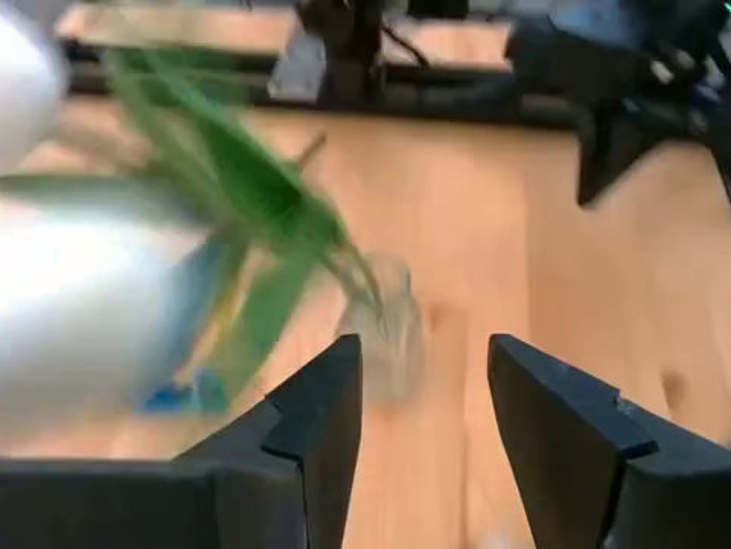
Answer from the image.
[request] I need to know which of the surface at (708,116) and the surface at (440,55) is farther from the camera.
[reply] surface at (440,55)
[request] The surface at (521,520) and the surface at (63,22): which one is nearer to the camera?
[reply] surface at (521,520)
[request] Find the distance between the surface at (491,510) and the camera. Answer in mm. Leave out the unit.
[reply] 295
